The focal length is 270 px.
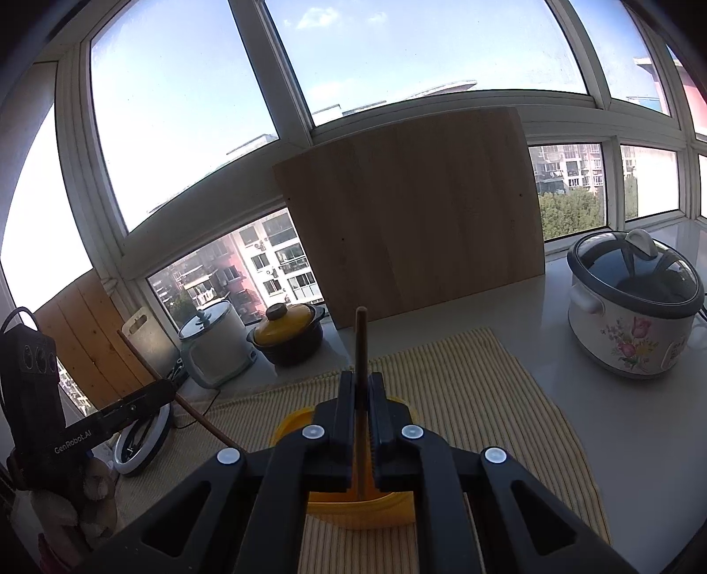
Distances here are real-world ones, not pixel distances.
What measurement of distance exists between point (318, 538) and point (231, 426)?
0.304m

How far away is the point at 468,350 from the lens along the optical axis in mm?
442

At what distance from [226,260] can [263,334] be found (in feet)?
0.941

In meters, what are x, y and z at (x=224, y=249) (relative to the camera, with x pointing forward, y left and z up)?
(0.687, 0.367, 0.163)

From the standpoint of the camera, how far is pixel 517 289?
1.803 ft

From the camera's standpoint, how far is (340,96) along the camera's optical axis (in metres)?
0.491

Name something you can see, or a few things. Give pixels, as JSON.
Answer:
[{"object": "rice cooker", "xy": [632, 308]}]

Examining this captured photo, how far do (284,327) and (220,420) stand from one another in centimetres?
24.8

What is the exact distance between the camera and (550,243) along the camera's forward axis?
0.626 m

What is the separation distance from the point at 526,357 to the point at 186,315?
956 mm

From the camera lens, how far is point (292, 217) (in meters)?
0.545

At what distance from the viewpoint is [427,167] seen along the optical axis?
0.479 meters

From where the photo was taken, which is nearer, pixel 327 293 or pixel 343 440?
pixel 343 440

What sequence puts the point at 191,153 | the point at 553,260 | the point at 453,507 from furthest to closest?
the point at 553,260 → the point at 191,153 → the point at 453,507

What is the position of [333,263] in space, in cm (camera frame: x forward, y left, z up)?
(58.5, 4.7, 9.6)

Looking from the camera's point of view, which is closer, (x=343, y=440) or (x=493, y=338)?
(x=343, y=440)

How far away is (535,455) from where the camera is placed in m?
0.245

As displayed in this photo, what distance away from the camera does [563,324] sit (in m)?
0.405
